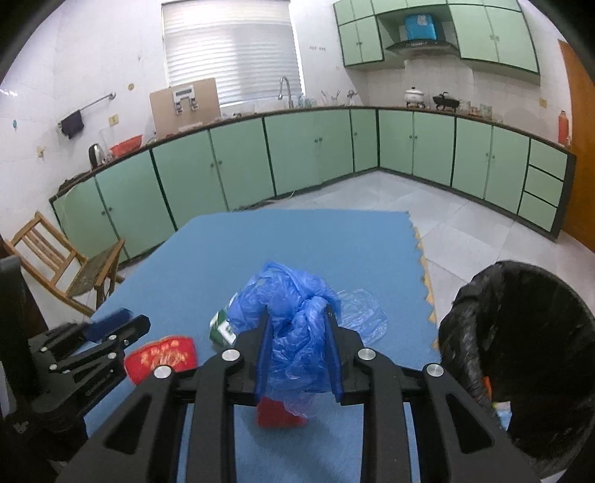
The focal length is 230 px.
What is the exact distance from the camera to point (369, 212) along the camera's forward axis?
0.469 m

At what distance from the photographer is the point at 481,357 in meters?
0.274

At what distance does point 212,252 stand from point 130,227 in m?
1.366

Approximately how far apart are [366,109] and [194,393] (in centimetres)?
259.0

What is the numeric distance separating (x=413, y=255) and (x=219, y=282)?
31.0cm

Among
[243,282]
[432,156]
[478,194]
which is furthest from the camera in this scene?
[432,156]

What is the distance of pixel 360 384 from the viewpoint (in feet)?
0.214

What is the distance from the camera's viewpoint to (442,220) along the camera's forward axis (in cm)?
138.0

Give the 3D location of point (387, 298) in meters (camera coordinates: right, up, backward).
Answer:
(0.114, -0.059, -0.272)

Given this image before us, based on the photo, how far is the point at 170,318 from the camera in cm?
28.7

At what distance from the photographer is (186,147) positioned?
1316 millimetres

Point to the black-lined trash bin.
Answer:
[521,334]

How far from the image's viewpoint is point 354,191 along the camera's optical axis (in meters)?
1.941

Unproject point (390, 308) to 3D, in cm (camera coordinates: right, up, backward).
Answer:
(11.3, -6.8, -25.9)

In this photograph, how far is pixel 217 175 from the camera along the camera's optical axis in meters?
1.540

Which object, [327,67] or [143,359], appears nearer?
[143,359]

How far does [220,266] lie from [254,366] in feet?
1.080

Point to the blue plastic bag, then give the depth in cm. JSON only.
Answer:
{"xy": [294, 316], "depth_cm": 11.9}

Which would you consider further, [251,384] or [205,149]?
[205,149]
